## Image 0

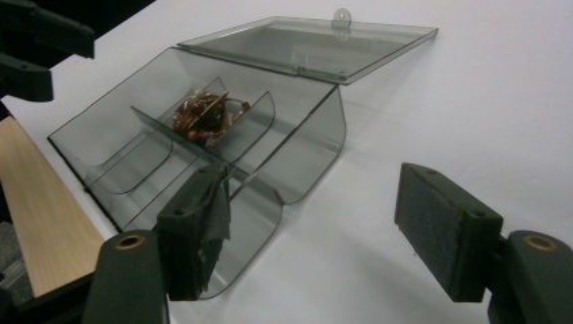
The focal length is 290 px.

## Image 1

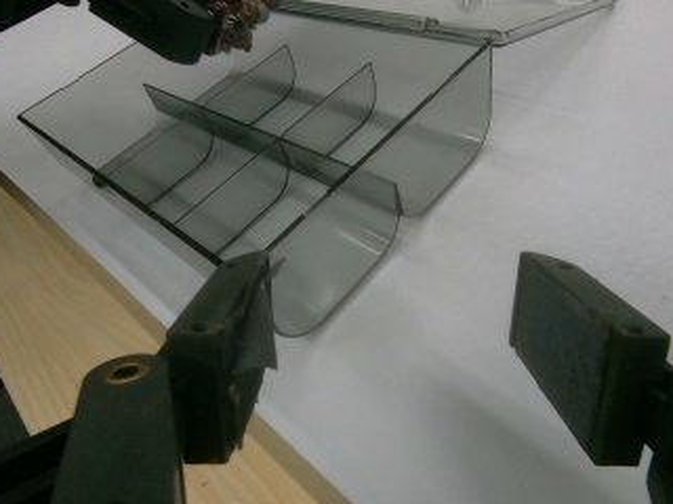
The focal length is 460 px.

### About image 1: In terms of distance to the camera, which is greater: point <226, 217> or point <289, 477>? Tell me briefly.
It would be point <226, 217>.

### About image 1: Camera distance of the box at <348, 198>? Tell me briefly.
The depth is 0.139 metres.

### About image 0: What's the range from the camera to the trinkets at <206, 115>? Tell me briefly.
The camera is 0.205 metres from the trinkets at <206, 115>.

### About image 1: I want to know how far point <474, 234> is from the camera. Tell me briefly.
Around 0.166 metres.

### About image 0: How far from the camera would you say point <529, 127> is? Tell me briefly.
The camera is 0.157 metres from point <529, 127>.

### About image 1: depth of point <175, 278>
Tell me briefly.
Estimated at 0.190 metres.

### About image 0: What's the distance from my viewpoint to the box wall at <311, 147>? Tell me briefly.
The camera is 0.155 metres from the box wall at <311, 147>.

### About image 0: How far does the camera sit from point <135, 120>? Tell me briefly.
Roughly 0.259 metres.

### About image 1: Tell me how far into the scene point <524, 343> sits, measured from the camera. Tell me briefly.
About 0.092 metres from the camera.

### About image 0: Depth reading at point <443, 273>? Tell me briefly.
Depth: 0.072 metres.

